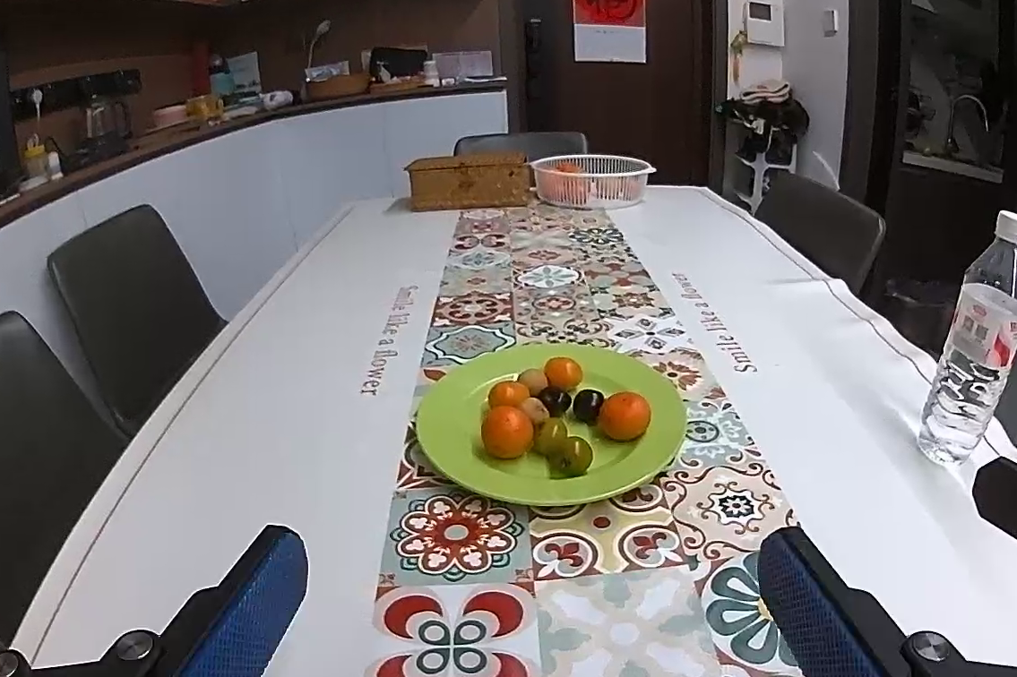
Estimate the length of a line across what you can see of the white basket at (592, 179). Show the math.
True span ~ 23.3 cm
Edge pixels: (535, 181), (647, 181)
Span in pixels = 647 - 535 = 112 px
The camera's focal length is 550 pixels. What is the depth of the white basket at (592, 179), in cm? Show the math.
Depth = focal length * true span / span in pixels = 550 * 23.3 / 112 = 114.4 cm
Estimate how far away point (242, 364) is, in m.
0.583
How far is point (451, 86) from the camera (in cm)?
186.7
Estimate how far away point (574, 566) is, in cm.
33.7
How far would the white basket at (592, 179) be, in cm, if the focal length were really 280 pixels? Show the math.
Depth = focal length * true span / span in pixels = 280 * 23.3 / 112 = 58.2 cm
